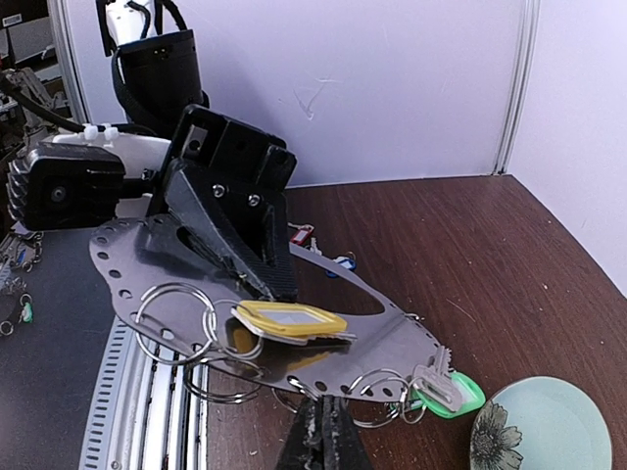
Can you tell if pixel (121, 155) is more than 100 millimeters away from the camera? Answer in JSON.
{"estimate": true}
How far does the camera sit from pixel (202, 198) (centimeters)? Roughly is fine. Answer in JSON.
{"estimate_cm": 14}
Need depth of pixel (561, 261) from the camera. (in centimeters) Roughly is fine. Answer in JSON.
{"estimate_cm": 50}
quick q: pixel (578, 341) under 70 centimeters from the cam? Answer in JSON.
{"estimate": true}
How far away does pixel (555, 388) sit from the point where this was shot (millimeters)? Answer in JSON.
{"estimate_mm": 303}
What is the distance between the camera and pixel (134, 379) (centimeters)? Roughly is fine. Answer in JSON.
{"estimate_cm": 35}
